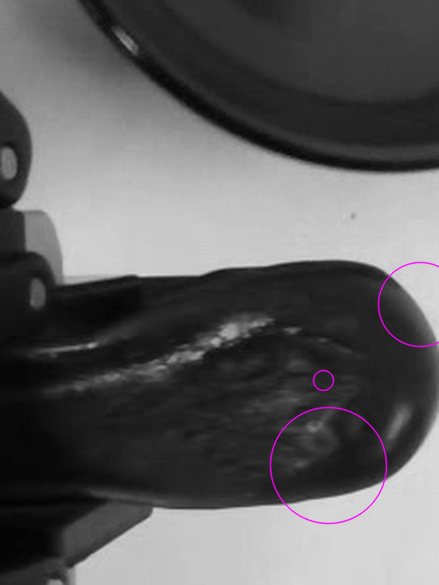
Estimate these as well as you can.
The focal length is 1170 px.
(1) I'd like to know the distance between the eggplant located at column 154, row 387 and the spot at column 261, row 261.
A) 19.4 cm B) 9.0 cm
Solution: A
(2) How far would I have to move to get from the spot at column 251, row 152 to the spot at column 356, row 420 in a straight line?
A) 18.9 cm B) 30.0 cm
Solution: A
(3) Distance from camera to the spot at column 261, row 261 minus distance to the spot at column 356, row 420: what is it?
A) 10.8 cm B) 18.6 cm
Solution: B
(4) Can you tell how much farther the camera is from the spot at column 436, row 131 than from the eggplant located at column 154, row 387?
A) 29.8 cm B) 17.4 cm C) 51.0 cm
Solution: B
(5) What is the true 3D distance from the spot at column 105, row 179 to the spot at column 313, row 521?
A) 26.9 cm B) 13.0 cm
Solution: B
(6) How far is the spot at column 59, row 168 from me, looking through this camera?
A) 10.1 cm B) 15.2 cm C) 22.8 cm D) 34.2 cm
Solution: D
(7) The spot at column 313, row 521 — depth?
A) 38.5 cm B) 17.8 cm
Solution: A
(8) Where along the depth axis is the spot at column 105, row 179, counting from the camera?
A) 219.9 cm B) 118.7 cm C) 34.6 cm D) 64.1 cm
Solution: C
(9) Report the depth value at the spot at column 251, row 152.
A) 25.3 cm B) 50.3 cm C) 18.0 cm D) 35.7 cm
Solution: D
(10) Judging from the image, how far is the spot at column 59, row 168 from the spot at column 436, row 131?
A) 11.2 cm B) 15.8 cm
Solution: A
